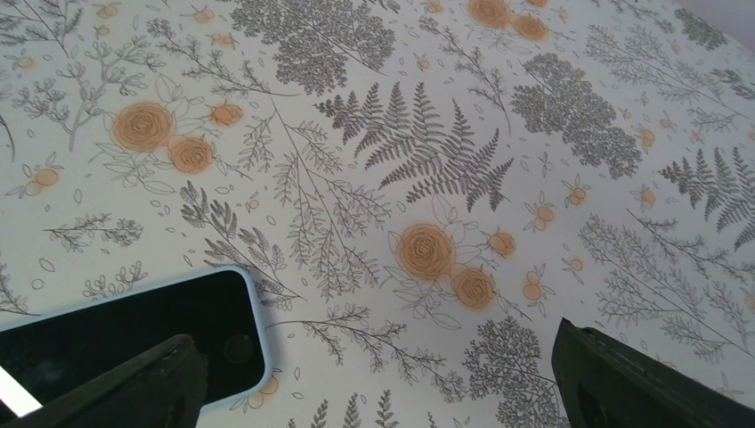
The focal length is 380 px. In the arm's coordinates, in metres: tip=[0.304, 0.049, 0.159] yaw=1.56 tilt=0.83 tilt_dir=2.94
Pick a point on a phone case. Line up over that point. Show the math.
Phone case: pixel (242, 272)
Going straight down, the gripper lands at: (342, 361)
Offset right in the image ≈ -0.064 m
Offset up in the image ≈ 0.051 m
Image right, in the arm's axes = (cos(yaw), sin(yaw)) = (cos(1.56), sin(1.56)) = (0.011, 1.000)
Image up, in the arm's axes = (-sin(yaw), cos(yaw)) = (-1.000, 0.011)
Move = offset right × image right + offset up × image up = -0.064 × (0.011, 1.000) + 0.051 × (-1.000, 0.011) = (-0.052, -0.063) m
New position = tip + move = (0.304, 0.049) + (-0.052, -0.063) = (0.252, -0.014) m
Distance to move = √((-0.052)² + (-0.063)²) = 0.082 m
Lined up before the move (within 0.02 m)? 0.082 ≥ 0.02, so no
